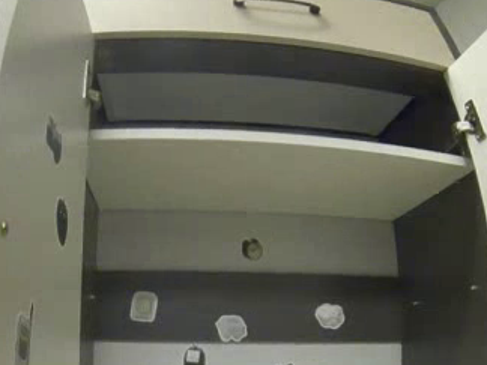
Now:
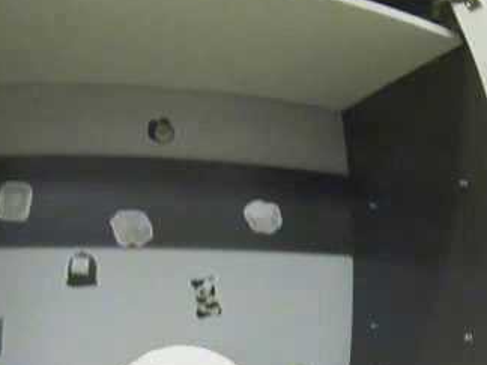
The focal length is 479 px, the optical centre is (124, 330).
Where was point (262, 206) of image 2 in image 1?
[329, 308]
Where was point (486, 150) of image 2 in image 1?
[485, 263]
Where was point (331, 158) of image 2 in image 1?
[384, 263]
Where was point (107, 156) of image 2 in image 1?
[211, 271]
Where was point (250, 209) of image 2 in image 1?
[320, 310]
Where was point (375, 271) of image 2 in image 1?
[416, 355]
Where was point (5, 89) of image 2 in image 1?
[132, 215]
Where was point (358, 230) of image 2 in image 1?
[406, 322]
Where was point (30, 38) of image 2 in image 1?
[155, 184]
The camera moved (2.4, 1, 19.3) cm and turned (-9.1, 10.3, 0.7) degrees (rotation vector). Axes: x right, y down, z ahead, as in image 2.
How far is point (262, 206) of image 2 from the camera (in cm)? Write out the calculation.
Match in image 1: (329, 308)
Lens distortion: too large to triangulate
Estimated depth: about 56.2 cm
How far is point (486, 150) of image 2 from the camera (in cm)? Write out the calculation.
Match in image 1: (485, 263)
Lens distortion: too large to triangulate
Estimated depth: about 30.7 cm
